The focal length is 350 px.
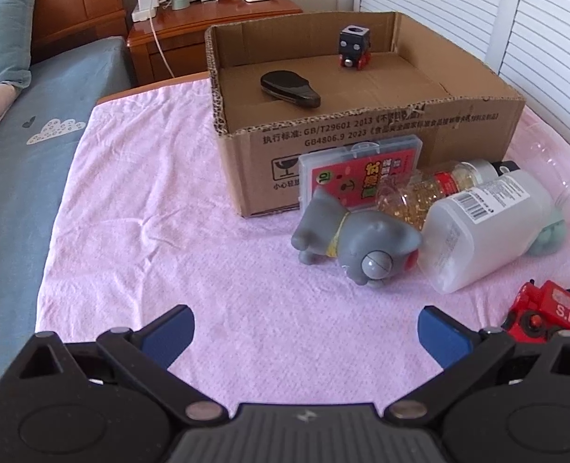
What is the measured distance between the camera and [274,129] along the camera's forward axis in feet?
0.650

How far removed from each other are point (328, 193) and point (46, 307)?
0.727ft

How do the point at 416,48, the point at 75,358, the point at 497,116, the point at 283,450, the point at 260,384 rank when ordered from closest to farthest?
the point at 283,450 → the point at 75,358 → the point at 260,384 → the point at 497,116 → the point at 416,48

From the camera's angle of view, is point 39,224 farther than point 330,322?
Yes

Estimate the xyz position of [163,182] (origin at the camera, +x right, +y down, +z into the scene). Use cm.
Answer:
(-10.5, -4.2, 28.5)

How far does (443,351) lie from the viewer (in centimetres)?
11.3

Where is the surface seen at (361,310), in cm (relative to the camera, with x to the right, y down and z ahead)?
(4.6, 4.9, 20.6)

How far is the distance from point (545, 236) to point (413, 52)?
28.6 cm

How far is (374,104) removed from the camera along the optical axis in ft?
1.040

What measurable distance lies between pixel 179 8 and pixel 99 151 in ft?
2.706

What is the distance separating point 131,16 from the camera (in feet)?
2.662

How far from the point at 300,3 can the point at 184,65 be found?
2.020ft

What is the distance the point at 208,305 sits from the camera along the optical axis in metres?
0.214

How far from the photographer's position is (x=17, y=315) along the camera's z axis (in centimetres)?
29.4

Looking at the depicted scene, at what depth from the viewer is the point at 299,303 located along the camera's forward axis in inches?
8.36

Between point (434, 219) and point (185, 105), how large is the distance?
0.978ft

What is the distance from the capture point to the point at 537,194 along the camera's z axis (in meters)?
0.177

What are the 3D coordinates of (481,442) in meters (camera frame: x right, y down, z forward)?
(0.031, 0.035, 0.042)

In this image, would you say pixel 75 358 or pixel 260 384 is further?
pixel 260 384

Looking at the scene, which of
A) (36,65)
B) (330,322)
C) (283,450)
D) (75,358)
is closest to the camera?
(283,450)

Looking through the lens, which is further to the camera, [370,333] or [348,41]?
[348,41]

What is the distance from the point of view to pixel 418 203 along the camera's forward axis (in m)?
0.208

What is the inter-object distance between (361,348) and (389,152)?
0.128 m
